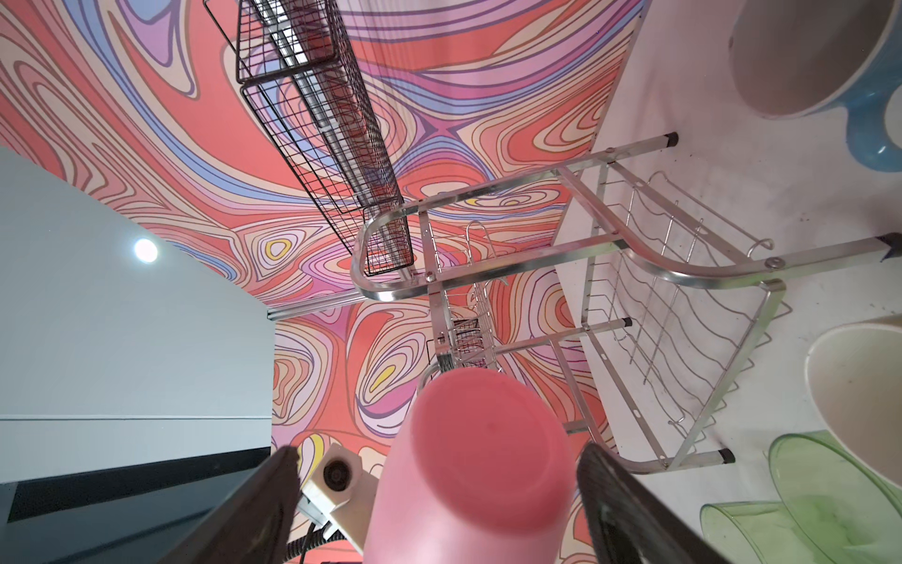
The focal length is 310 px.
* **depth reading for the blue mug (millimetres):** 193
* **depth of the opaque pink tumbler (millimetres):** 106
* **in-plane offset from the gripper's centerline to the blue mug (millimetres; count left and down as positive):** -231, -115
* **lateral move to align with the opaque pink tumbler (millimetres; count left as positive):** -16
* **Gripper-view vertical move to the opaque pink tumbler:** down
